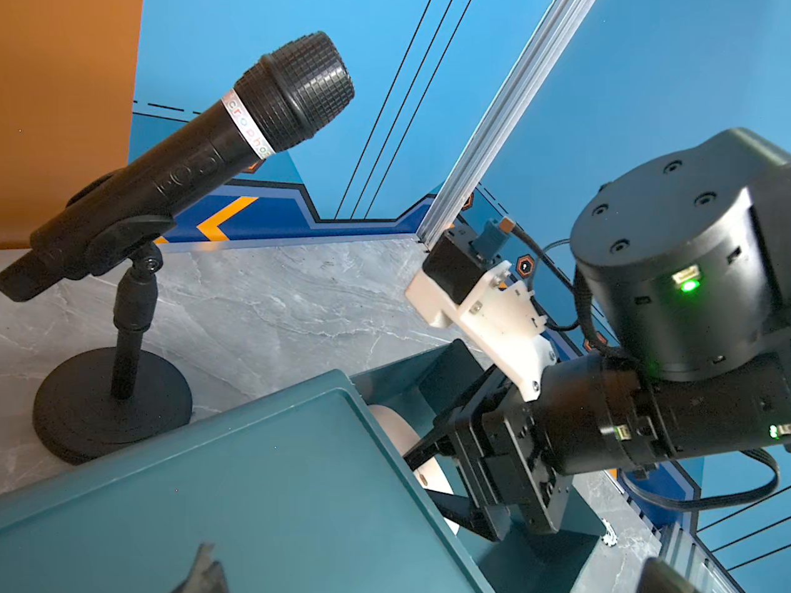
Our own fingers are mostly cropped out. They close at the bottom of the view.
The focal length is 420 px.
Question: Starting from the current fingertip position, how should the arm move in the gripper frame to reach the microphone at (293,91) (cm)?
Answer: Shift 7.9 cm to the left, 10.0 cm up and 20.3 cm forward.

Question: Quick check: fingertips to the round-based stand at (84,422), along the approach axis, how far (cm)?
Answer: I'd say 22.1 cm.

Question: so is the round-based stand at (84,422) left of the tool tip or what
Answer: yes

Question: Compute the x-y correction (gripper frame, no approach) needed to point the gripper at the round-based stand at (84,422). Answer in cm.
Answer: The alignment correction needed for the round-based stand at (84,422) in the gripper's own frame is 29.1 cm to the left and 12.3 cm down.

